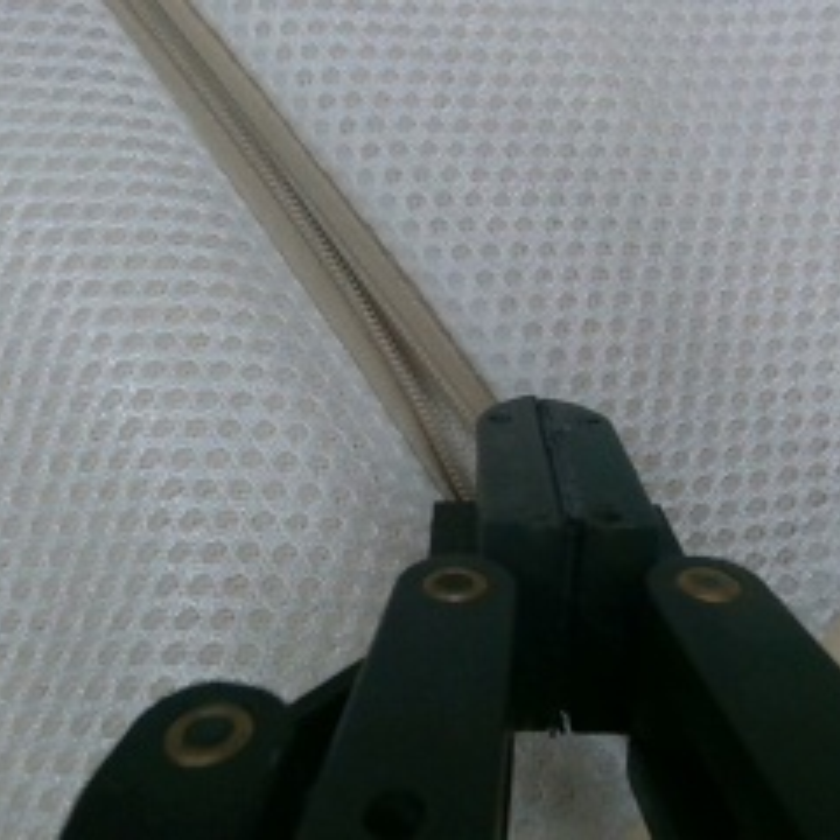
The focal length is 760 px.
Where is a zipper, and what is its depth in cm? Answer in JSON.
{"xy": [309, 225], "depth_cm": 10.5}
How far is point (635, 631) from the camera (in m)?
0.071
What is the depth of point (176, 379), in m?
0.098
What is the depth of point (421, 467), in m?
0.097
